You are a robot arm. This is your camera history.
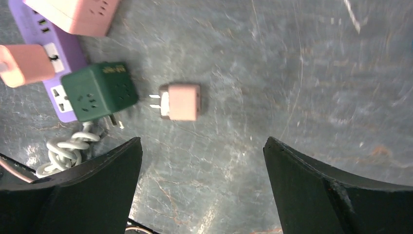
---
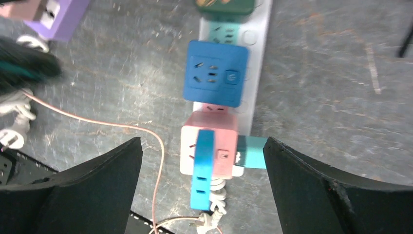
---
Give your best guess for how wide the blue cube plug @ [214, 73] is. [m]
About 0.058 m, judging by the image.
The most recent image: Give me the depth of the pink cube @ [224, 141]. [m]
The depth is 0.223 m.
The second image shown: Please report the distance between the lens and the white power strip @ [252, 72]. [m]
0.259 m or so.
